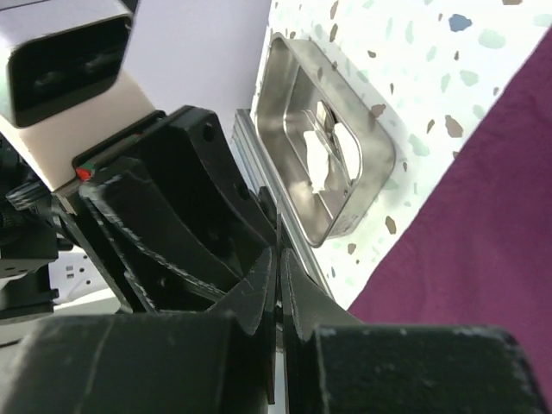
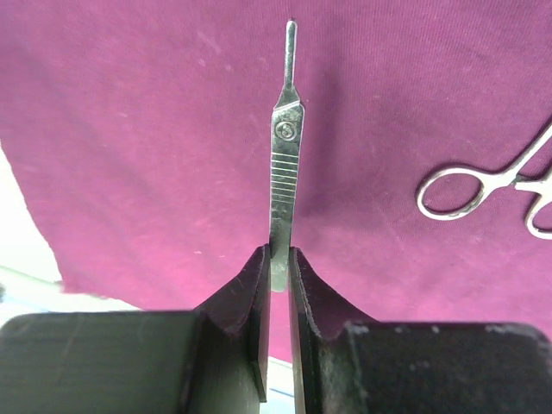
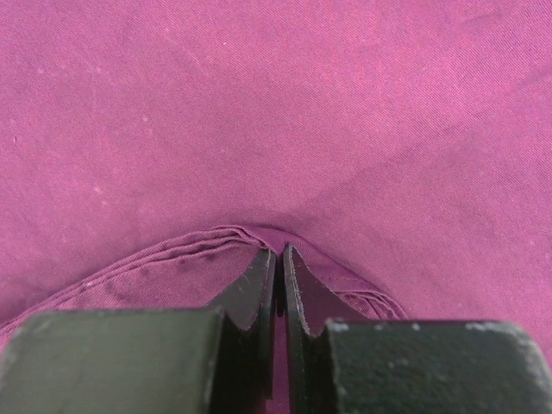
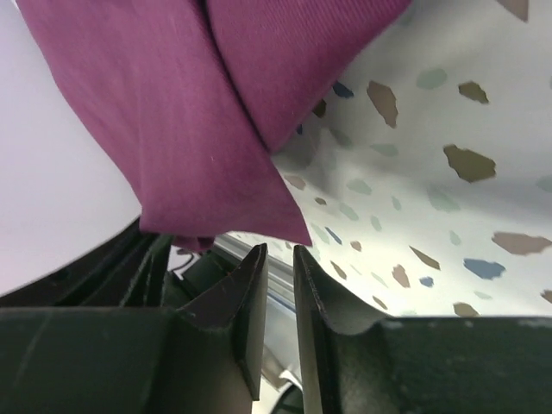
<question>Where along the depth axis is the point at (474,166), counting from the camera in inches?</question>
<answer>5.0 inches.</answer>
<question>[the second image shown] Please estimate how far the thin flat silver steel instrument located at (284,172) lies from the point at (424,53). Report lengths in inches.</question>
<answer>2.1 inches.</answer>
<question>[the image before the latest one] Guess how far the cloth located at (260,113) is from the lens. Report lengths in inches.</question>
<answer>5.7 inches.</answer>
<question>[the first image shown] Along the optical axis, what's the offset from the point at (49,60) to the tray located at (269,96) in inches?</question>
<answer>15.2 inches.</answer>
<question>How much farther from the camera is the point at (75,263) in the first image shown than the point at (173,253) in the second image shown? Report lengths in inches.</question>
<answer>9.0 inches.</answer>
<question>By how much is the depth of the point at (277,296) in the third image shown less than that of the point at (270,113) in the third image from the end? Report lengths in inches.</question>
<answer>1.2 inches.</answer>
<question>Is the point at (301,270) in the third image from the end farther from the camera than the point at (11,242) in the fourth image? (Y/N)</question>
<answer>N.</answer>
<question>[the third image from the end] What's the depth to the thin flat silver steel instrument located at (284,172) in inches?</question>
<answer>4.4 inches.</answer>
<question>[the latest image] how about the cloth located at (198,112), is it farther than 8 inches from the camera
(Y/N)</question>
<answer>N.</answer>
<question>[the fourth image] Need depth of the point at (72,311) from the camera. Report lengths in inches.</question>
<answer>1.3 inches.</answer>
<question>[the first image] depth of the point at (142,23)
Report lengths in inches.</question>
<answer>20.2 inches.</answer>
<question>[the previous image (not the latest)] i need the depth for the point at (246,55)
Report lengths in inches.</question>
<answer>5.5 inches.</answer>
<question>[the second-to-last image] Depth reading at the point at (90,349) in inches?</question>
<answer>1.2 inches.</answer>
